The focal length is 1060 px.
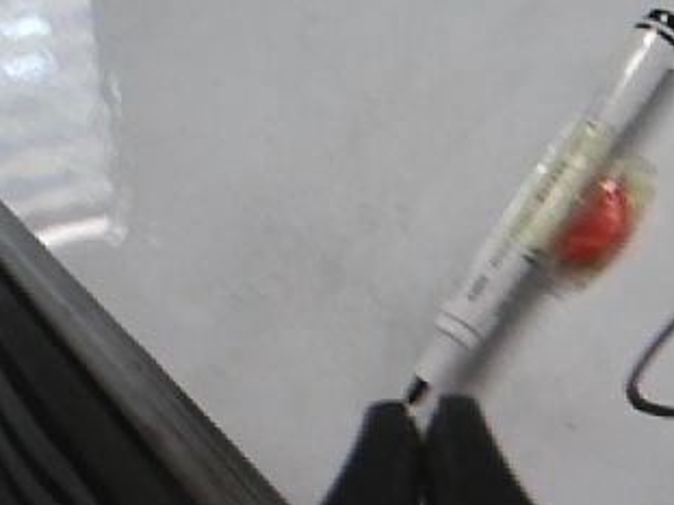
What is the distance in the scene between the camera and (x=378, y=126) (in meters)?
0.397

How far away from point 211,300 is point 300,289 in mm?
44

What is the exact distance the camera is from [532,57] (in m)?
0.364

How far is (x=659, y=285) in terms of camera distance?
0.949 feet

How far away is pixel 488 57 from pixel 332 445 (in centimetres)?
14.9

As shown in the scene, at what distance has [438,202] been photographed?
0.358 metres

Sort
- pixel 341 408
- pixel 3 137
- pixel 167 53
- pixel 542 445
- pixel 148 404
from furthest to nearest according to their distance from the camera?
pixel 3 137, pixel 167 53, pixel 148 404, pixel 341 408, pixel 542 445

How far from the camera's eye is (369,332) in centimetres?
34.7

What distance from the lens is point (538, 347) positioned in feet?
0.998

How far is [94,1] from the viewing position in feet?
2.007

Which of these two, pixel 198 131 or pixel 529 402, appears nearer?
pixel 529 402

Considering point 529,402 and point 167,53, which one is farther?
point 167,53

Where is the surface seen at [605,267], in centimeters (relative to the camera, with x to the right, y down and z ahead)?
(7.8, 0.5, 30.3)

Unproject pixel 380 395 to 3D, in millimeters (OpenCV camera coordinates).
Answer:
(13, 44, 329)

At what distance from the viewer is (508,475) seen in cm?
9.4

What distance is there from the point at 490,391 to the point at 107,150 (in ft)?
0.895

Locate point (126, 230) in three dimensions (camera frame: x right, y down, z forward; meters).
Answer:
(-0.090, -0.010, 0.466)

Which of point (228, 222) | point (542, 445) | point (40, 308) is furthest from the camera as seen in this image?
point (40, 308)

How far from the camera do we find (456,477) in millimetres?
93

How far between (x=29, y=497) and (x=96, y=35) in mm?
289

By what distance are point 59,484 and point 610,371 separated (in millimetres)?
401

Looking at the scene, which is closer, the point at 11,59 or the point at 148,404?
the point at 148,404

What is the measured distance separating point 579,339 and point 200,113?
0.241 metres
